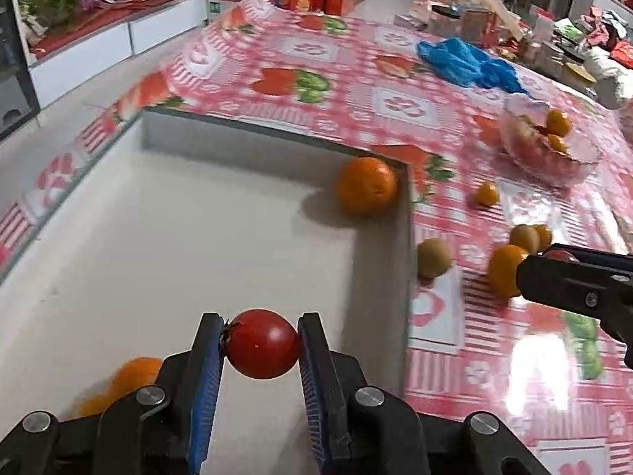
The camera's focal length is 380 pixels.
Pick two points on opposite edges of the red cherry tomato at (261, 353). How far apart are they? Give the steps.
Actual size ≈ 2.2 cm
Edges: (261, 309), (261, 379)
Size in pixels = 379 - 309 = 70 px
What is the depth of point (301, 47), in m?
0.487
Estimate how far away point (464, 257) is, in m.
0.243
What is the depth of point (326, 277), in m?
0.226
